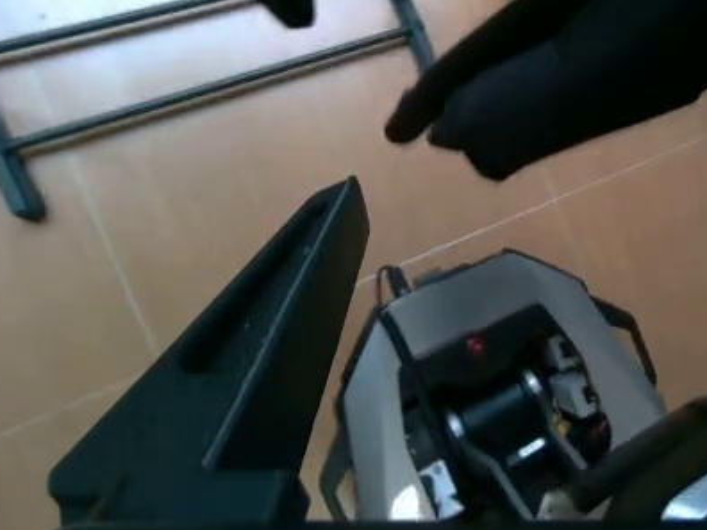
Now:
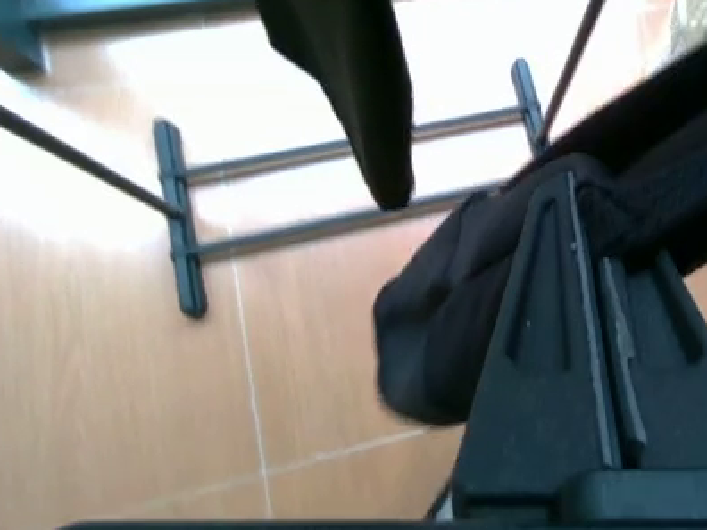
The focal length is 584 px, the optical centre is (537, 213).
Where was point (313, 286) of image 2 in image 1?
[172, 169]
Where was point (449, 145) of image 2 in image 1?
hidden
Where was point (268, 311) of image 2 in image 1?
[125, 202]
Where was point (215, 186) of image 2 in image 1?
[19, 68]
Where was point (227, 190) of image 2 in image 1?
[35, 72]
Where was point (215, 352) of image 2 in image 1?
[69, 252]
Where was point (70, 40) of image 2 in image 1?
out of view
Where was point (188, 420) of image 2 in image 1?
[57, 328]
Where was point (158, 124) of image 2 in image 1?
out of view
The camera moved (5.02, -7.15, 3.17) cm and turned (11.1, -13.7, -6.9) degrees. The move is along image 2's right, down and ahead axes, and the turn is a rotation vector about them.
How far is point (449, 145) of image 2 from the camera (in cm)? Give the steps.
Same point in image 1: hidden, so can't triangulate
Depth ≈ 127.7 cm
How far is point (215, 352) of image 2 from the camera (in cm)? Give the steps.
Same point in image 1: (69, 252)
Lens distortion: small
With the camera's turn undone = (69, 252) rotated by (-11.1, 13.7, 6.9) degrees = (250, 312)
Disparity in y = 312 - 352 = -40 px
Pixels from centre = 312 - 213 = 99 px
Depth = (focal length × move down - pixels from centre × move ahead) / disparity = (584 × (-7.15) - 99 × 3.17) / (-40) = (-4175.6 - 313.83) / (-40) = -4489.43 / (-40) = 112.2 cm
